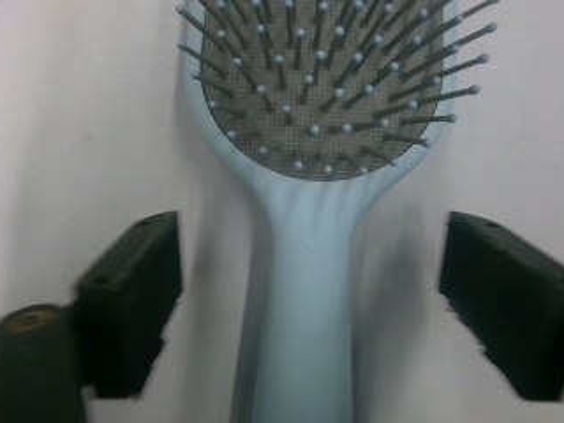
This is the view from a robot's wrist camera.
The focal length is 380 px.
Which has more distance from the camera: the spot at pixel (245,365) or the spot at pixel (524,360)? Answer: the spot at pixel (245,365)
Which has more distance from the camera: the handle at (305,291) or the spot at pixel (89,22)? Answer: the spot at pixel (89,22)
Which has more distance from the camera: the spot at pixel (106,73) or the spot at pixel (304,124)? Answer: the spot at pixel (106,73)
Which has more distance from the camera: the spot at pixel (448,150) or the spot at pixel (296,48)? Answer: the spot at pixel (448,150)
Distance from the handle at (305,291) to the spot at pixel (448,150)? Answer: around 65 mm
